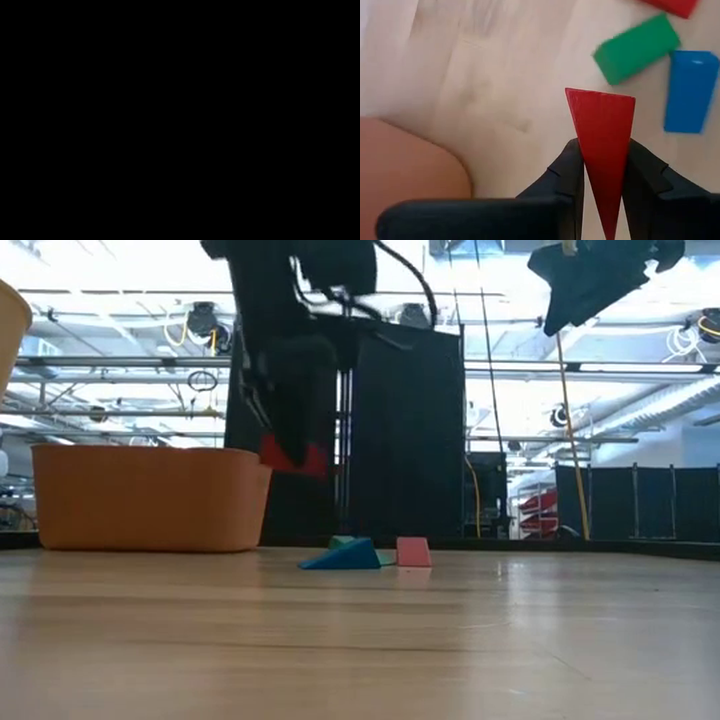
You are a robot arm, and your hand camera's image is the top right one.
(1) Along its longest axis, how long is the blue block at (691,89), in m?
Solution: 0.062 m
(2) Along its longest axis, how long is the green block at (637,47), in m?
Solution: 0.062 m
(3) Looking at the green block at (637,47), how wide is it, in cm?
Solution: 3.1 cm
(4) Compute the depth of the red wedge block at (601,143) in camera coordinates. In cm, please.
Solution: 8.0 cm
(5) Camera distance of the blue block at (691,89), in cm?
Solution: 16.6 cm
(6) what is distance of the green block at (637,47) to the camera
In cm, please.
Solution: 16.9 cm
